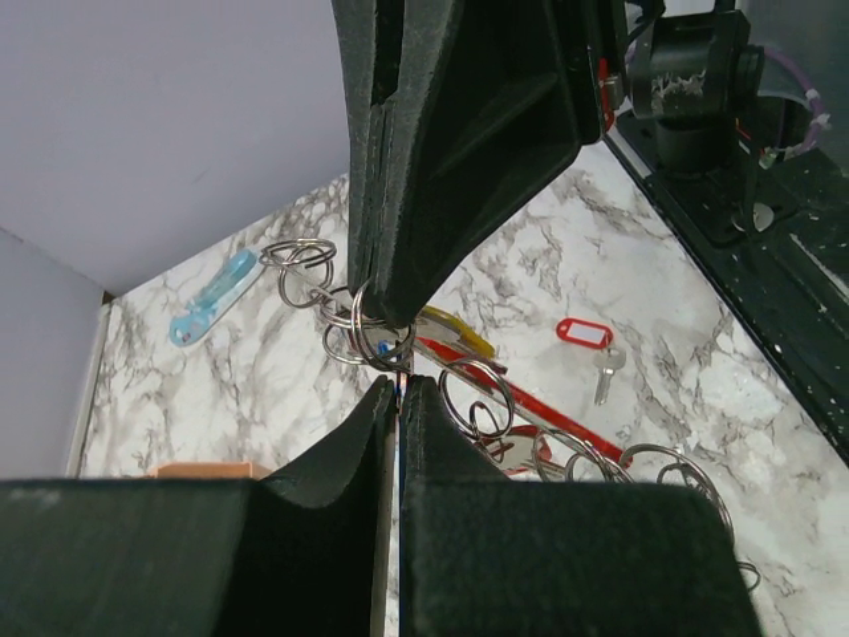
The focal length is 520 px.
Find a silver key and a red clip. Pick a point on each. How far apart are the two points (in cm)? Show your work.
Silver key: at (608, 361), depth ≈ 42.0 cm
Red clip: at (581, 332), depth ≈ 44.0 cm
Gap in the image plane ≈ 2.8 cm
Depth gap = 44.0 − 42.0 = 2.0 cm
Total distance = √(gap in the image plane² + depth gap²) = √(2.8² + 2.0²) = 3.4 cm
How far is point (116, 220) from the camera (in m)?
0.732
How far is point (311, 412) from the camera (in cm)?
51.9
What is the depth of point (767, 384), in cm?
36.5
